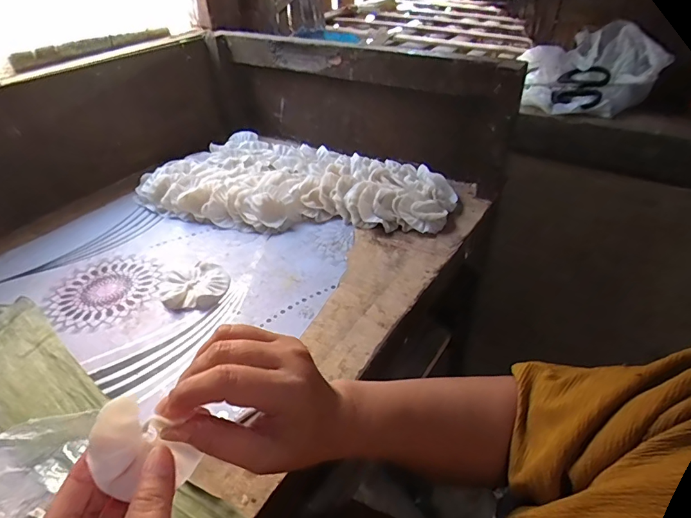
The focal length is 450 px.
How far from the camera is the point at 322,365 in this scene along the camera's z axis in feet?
1.40

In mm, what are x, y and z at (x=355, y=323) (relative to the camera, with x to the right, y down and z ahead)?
(10, 67, 459)

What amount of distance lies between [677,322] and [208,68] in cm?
87.5

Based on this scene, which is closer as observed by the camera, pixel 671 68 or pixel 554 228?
pixel 671 68

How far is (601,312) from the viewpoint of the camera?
2.380 feet

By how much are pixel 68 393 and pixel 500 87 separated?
22.65 inches

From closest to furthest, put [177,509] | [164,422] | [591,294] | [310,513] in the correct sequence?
[164,422], [177,509], [310,513], [591,294]

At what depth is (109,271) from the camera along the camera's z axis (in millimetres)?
543

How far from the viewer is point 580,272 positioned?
71.3cm

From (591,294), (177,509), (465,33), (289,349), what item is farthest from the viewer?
(465,33)

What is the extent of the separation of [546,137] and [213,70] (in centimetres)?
57.9

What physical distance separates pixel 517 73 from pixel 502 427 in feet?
1.36

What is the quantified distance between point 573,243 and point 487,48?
1.281 feet

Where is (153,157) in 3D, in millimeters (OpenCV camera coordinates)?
(-342, -181, 797)

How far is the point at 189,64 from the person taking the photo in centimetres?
78.1

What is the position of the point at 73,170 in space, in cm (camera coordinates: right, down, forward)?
(-42.1, -13.7, 69.1)

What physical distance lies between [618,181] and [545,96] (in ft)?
0.52

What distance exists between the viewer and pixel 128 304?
0.50 m

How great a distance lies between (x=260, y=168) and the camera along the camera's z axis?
71.6cm

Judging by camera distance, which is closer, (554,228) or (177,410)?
(177,410)

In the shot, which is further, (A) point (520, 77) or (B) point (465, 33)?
(B) point (465, 33)

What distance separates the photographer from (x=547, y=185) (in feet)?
2.25

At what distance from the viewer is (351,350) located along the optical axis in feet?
1.42
